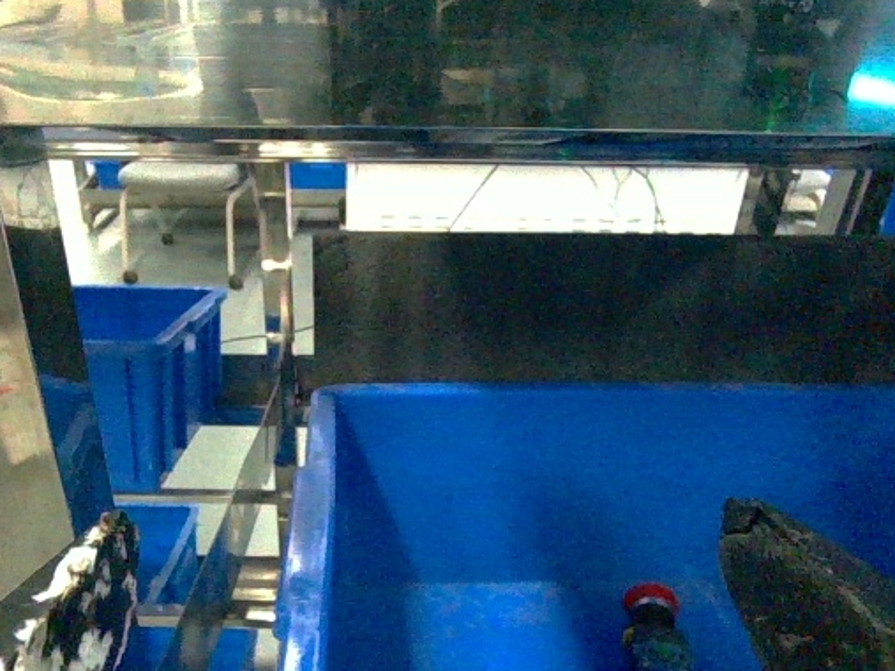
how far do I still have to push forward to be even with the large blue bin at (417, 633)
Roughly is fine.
264 millimetres
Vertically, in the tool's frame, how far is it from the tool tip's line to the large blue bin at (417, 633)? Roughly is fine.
down: 349 millimetres
